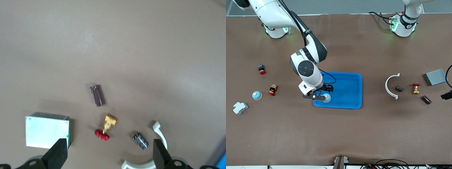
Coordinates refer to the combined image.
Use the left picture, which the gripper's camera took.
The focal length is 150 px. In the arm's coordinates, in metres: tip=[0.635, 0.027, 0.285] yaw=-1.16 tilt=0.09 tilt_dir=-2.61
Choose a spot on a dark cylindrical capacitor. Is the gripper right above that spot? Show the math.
Dark cylindrical capacitor: pixel (97, 95)
Going straight down, the gripper lands at: (115, 95)
Error right in the picture ≈ -0.051 m
Error up in the picture ≈ 0.007 m
Picture right, in the arm's axes = (cos(yaw), sin(yaw)) = (cos(-1.16), sin(-1.16)) = (0.399, -0.917)
Picture up, in the arm's axes = (-sin(yaw), cos(yaw)) = (0.917, 0.399)
Move = error right × picture right + error up × picture up = -0.051 × (0.399, -0.917) + 0.007 × (0.917, 0.399) = (-0.014, 0.050) m
New position = tip + move = (0.635, 0.027) + (-0.014, 0.050) = (0.621, 0.077) m
Length of the move = √((-0.014)² + 0.050²) = 0.052 m
Lined up (within 0.02 m)? 0.052 ≥ 0.02, so no
